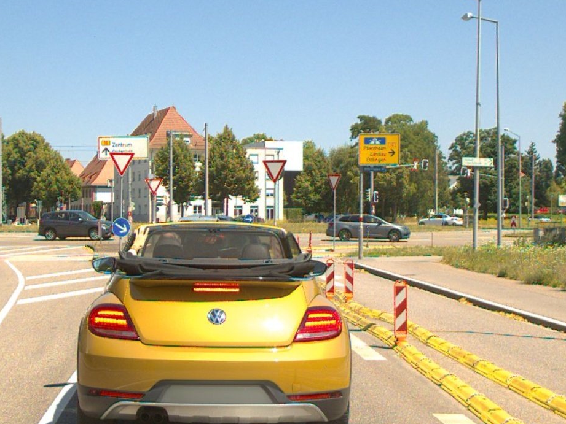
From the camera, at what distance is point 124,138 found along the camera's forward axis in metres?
35.7

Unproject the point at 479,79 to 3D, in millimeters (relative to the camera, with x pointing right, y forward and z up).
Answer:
(6198, 31905, 4006)

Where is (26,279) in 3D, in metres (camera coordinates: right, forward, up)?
(-6.38, 24.36, -1.60)

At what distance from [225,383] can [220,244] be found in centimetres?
168

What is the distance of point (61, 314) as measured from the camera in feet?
49.9

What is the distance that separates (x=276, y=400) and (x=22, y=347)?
636 cm

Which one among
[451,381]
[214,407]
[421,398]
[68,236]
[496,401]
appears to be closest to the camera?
[214,407]

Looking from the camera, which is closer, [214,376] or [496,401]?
[214,376]

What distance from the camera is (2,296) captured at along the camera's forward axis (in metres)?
18.9

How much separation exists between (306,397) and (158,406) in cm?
87

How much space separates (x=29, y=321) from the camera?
14108 mm

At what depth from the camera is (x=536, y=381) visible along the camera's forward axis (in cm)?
915

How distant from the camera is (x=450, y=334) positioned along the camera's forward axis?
43.4ft

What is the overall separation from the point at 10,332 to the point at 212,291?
24.5 ft

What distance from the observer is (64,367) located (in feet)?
31.9

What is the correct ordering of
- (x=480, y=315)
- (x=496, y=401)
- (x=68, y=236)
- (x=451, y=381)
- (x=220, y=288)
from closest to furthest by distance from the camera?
(x=220, y=288), (x=496, y=401), (x=451, y=381), (x=480, y=315), (x=68, y=236)

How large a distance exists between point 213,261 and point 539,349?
5878 mm

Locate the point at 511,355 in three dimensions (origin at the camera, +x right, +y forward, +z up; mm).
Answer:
(2537, 11226, -1527)

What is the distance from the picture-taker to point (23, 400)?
26.7 ft

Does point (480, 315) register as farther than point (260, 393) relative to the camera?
Yes

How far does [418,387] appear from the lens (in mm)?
9083

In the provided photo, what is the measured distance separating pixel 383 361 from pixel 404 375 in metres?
1.19

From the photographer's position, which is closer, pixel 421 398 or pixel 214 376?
pixel 214 376
